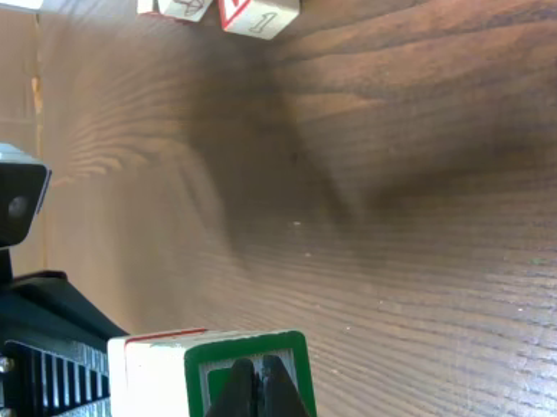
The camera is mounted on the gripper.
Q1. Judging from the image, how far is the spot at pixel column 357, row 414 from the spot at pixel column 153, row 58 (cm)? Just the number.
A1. 32.3

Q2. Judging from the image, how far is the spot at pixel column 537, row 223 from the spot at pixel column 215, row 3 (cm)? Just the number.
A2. 24.3

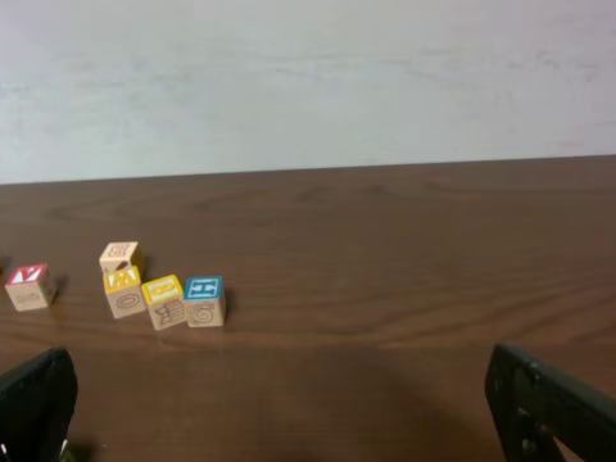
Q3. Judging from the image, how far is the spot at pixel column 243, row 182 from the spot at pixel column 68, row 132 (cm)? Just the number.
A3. 26.0

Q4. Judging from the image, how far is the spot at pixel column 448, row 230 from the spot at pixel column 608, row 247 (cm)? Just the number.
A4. 14.4

